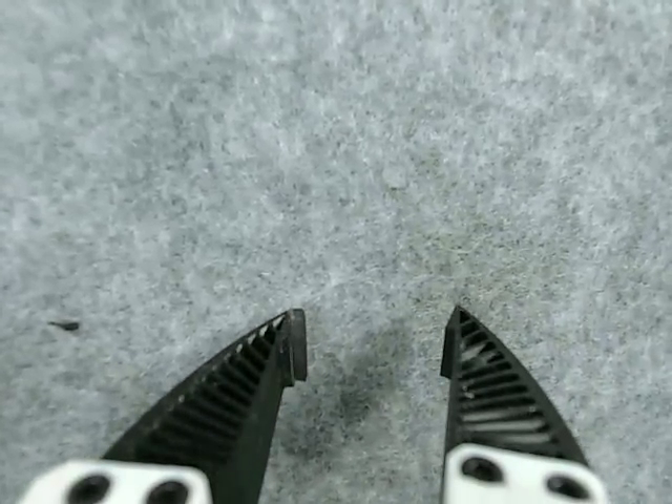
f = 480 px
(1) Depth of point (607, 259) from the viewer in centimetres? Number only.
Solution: 15.2
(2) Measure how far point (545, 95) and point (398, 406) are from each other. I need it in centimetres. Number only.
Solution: 10.1
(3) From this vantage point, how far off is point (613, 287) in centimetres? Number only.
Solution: 15.5
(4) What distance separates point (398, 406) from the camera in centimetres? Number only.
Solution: 14.7
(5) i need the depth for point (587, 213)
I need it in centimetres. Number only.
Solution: 14.8
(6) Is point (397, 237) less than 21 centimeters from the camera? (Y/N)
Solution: Y
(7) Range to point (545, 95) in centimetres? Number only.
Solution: 13.7
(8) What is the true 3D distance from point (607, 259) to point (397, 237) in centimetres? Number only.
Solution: 7.1
